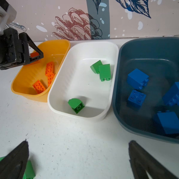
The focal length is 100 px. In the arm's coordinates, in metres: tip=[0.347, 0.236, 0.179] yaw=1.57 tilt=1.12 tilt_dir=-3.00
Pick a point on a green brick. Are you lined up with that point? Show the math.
Green brick: at (29, 170)
Where the gripper would land, going straight down: (98, 157)
Error right in the image ~ -0.164 m
Error up in the image ~ -0.022 m
Image right, in the arm's axes = (cos(yaw), sin(yaw)) = (cos(1.57), sin(1.57)) = (0.001, 1.000)
Image up, in the arm's axes = (-sin(yaw), cos(yaw)) = (-1.000, 0.001)
Move = error right * image right + error up * image up = -0.164 * (0.001, 1.000) + (-0.022) * (-1.000, 0.001) = (0.022, -0.164) m
New position = tip + move = (0.347, 0.236) + (0.022, -0.164) = (0.369, 0.072) m
Length of the move = sqrt(0.022**2 + (-0.164)**2) = 0.165 m
Lined up (within 0.02 m)? 0.165 >= 0.02, so no
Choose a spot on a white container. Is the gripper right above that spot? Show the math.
White container: at (60, 95)
Where the gripper would land, going straight down: (98, 157)
Error right in the image ~ -0.096 m
Error up in the image ~ 0.149 m
Image right, in the arm's axes = (cos(yaw), sin(yaw)) = (cos(1.57), sin(1.57)) = (0.001, 1.000)
Image up, in the arm's axes = (-sin(yaw), cos(yaw)) = (-1.000, 0.001)
Move = error right * image right + error up * image up = -0.096 * (0.001, 1.000) + 0.149 * (-1.000, 0.001) = (-0.149, -0.096) m
New position = tip + move = (0.347, 0.236) + (-0.149, -0.096) = (0.198, 0.140) m
Length of the move = sqrt((-0.149)**2 + (-0.096)**2) = 0.177 m
Lined up (within 0.02 m)? 0.177 >= 0.02, so no
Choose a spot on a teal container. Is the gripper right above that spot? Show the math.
Teal container: at (122, 77)
Where the gripper would land, going straight down: (98, 157)
Error right in the image ~ 0.093 m
Error up in the image ~ 0.184 m
Image right, in the arm's axes = (cos(yaw), sin(yaw)) = (cos(1.57), sin(1.57)) = (0.001, 1.000)
Image up, in the arm's axes = (-sin(yaw), cos(yaw)) = (-1.000, 0.001)
Move = error right * image right + error up * image up = 0.093 * (0.001, 1.000) + 0.184 * (-1.000, 0.001) = (-0.184, 0.093) m
New position = tip + move = (0.347, 0.236) + (-0.184, 0.093) = (0.163, 0.329) m
Length of the move = sqrt((-0.184)**2 + 0.093**2) = 0.206 m
Lined up (within 0.02 m)? 0.206 >= 0.02, so no
